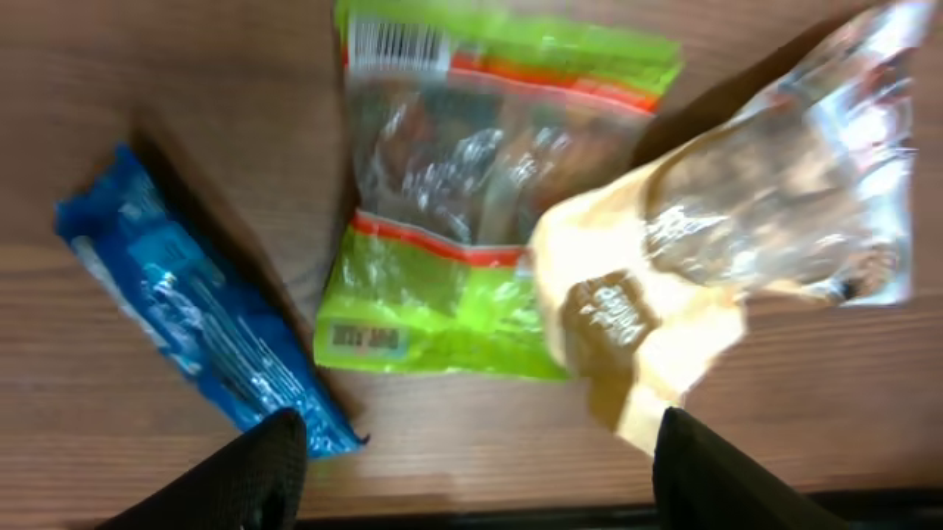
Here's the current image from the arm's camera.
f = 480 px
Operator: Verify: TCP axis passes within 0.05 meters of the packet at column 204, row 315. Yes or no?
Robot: No
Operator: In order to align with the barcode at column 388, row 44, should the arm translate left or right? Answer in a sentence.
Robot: Horizontally, the barcode at column 388, row 44 is offset from the gripper to the left.
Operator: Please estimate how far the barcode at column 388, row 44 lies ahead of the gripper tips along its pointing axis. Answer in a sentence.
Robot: The remaining forward travel before the fingers are even with the barcode at column 388, row 44 is 123 millimeters.
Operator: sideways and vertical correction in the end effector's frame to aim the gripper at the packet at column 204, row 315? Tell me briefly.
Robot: Move 115 millimeters left and 36 millimeters down.
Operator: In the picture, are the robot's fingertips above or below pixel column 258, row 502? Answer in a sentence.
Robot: The robot's fingertips appear above pixel column 258, row 502 in the picture.
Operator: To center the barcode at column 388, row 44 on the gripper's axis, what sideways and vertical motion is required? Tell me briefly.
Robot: Move the gripper 31 millimeters left and 68 millimeters up.
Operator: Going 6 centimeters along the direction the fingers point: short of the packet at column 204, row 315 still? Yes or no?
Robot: Yes
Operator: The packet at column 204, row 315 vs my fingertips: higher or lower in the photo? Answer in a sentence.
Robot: The packet at column 204, row 315 is higher in the photo.
